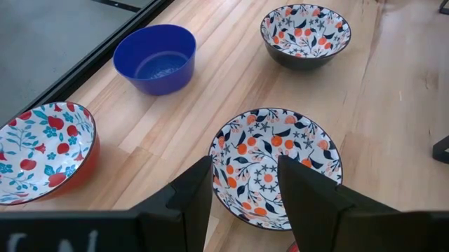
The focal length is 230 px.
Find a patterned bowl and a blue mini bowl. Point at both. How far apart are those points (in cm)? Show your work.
Patterned bowl: pixel (304, 30), depth ≈ 35.5 cm
Blue mini bowl: pixel (155, 52), depth ≈ 37.3 cm
Gap in the image plane ≈ 24.2 cm
Depth gap = 37.3 − 35.5 = 1.8 cm
Straight-line distance = √(gap in the image plane² + depth gap²) = √(24.2² + 1.8²) = 24.3 cm
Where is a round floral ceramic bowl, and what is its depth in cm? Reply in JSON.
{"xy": [267, 133], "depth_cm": 25.5}
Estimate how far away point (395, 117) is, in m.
0.29
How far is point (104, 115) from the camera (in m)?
0.32
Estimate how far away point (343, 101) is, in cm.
30.5
